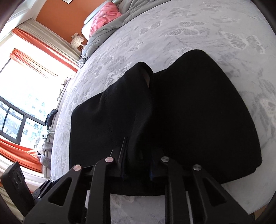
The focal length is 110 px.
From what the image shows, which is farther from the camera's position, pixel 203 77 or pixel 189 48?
pixel 189 48

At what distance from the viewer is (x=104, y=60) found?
482mm

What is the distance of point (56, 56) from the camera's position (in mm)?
1320

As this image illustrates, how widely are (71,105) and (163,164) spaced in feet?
1.962

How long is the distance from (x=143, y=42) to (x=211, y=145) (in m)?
0.364

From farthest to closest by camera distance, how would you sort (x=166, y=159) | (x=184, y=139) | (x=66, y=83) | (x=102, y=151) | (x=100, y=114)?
(x=66, y=83), (x=100, y=114), (x=102, y=151), (x=184, y=139), (x=166, y=159)

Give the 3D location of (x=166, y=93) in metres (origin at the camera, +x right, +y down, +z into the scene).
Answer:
(0.039, -0.025, 0.134)

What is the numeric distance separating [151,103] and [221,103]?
0.080 metres

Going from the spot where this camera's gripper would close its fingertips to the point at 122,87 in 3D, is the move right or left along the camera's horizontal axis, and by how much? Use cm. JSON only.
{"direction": "left", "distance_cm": 2.1}

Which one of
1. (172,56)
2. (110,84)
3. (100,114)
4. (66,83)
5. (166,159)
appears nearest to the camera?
(166,159)

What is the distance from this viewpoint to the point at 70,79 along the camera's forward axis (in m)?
1.663

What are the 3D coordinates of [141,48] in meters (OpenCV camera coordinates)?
(0.013, -0.204, 0.301)

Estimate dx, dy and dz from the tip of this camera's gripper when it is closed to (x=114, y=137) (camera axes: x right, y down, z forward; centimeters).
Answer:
(-3.2, -0.1, 1.3)

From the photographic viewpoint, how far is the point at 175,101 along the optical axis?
12.4 centimetres

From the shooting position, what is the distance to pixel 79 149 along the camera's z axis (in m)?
0.179

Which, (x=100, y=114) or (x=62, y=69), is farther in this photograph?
(x=62, y=69)

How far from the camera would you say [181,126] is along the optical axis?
0.111 metres

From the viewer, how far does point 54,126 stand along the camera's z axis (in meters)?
1.218

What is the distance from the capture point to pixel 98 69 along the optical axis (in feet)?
1.533

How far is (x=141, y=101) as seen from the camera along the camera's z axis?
121 mm

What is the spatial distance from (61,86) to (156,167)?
2126mm

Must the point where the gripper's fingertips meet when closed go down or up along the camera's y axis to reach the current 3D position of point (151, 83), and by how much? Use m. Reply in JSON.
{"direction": "up", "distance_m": 0.075}

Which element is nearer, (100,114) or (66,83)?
(100,114)

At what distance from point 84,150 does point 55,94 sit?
2.302 metres

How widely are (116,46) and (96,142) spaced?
0.528 m

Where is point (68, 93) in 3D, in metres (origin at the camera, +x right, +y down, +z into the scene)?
(-0.589, -0.159, 0.762)

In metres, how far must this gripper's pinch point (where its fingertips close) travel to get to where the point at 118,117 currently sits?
0.042
